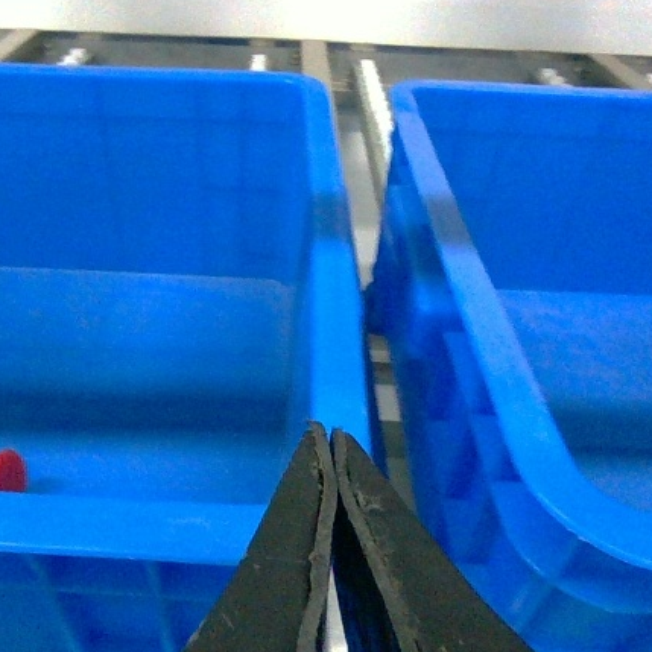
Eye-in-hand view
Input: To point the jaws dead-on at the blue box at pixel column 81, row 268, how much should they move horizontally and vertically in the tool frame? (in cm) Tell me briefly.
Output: It's 16.0 centimetres left and 14.0 centimetres down.
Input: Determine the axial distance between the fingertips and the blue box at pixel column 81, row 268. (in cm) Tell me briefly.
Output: That'd be 34.9 centimetres.
